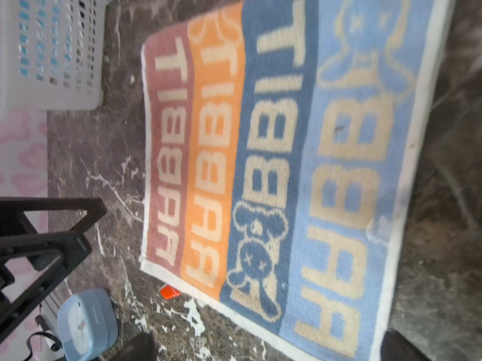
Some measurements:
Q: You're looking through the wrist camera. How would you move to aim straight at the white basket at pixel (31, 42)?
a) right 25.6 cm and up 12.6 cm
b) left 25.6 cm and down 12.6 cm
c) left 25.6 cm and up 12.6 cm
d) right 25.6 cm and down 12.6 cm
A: c
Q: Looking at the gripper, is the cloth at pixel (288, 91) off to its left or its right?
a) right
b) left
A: a
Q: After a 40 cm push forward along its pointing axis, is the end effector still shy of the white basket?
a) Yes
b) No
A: b
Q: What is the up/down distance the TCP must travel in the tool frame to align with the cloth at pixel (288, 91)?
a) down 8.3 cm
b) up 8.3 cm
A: b
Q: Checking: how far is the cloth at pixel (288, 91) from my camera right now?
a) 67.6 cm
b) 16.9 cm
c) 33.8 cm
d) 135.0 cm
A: b
